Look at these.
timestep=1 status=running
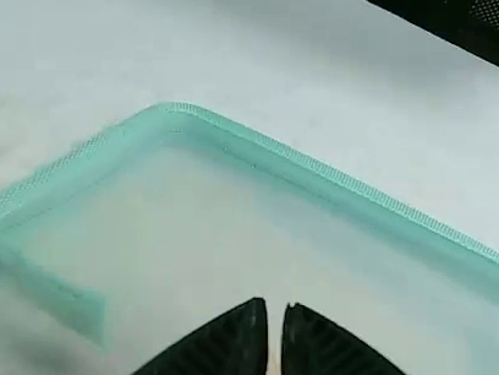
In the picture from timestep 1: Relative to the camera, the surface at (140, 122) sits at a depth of 10.9 inches.
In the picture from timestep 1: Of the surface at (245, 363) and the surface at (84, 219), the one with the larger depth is the surface at (84, 219).
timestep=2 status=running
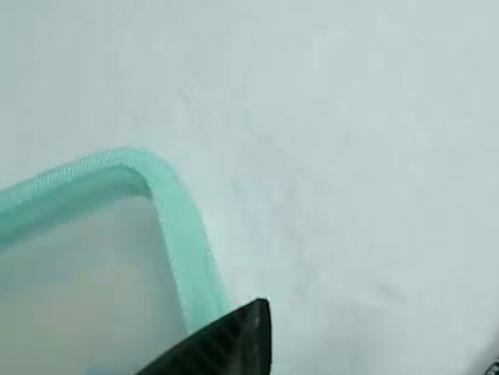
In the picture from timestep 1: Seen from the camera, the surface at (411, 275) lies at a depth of 10.2 inches.
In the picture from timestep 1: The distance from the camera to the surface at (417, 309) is 9.8 inches.
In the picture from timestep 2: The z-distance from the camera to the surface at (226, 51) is 9.6 inches.
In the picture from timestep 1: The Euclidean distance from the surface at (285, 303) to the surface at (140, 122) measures 4.5 inches.
